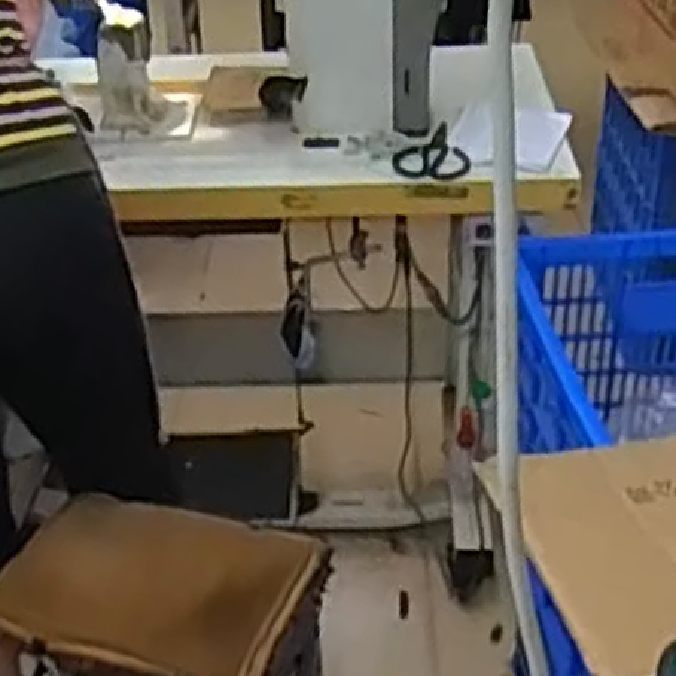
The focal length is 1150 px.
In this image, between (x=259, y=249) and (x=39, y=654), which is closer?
(x=39, y=654)

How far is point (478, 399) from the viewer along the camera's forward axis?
181.5cm

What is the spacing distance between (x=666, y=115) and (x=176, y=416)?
1.06 meters

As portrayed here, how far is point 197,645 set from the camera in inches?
49.94

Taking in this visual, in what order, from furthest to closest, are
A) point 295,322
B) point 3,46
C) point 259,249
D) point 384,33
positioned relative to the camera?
point 259,249
point 295,322
point 384,33
point 3,46

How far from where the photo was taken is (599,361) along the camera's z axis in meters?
1.62

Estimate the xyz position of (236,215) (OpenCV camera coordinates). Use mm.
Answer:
(-140, -168, 1563)

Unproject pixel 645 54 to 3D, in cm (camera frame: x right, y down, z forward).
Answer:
(61.5, -56.7, 227.5)

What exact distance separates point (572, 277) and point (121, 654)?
0.75 meters

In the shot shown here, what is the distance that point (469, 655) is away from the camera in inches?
72.17

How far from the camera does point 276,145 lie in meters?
1.67

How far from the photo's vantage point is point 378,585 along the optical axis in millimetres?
1925

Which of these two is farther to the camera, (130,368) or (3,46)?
(130,368)

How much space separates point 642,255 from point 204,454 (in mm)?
896

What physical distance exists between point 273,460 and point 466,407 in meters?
0.41

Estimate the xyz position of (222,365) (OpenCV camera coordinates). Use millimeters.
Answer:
(-221, 52, 2211)

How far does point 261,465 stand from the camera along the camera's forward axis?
81.57 inches

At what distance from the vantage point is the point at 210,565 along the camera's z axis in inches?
53.93

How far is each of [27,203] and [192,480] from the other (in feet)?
2.91

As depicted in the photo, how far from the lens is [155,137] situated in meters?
1.69

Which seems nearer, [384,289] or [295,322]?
[295,322]

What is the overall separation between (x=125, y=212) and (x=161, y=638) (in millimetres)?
554

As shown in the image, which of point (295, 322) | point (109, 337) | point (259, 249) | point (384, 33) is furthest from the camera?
point (259, 249)
